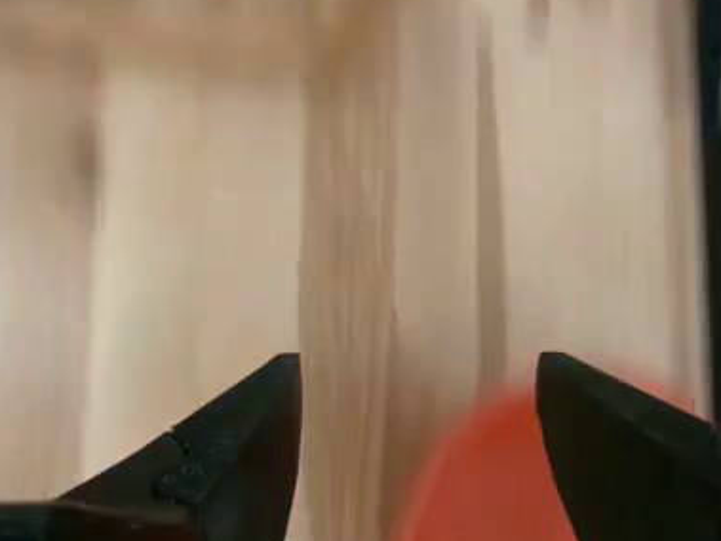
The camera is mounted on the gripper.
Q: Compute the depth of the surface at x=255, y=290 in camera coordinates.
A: Around 0.304 meters
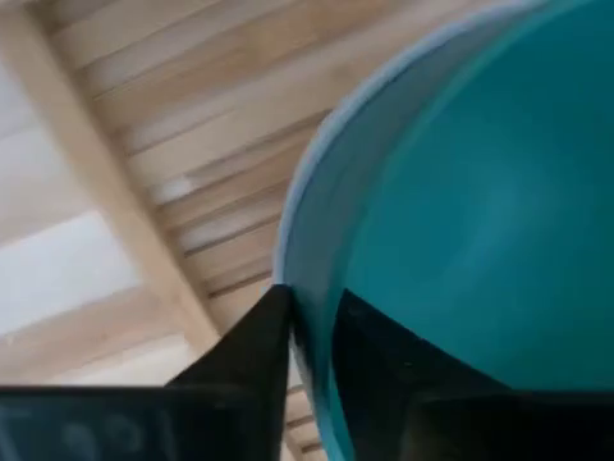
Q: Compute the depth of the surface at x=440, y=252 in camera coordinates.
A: Around 0.168 meters
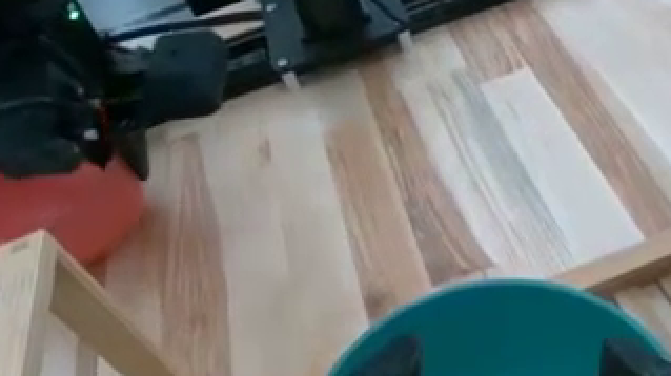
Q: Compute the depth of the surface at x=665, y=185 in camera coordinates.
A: Around 0.420 meters
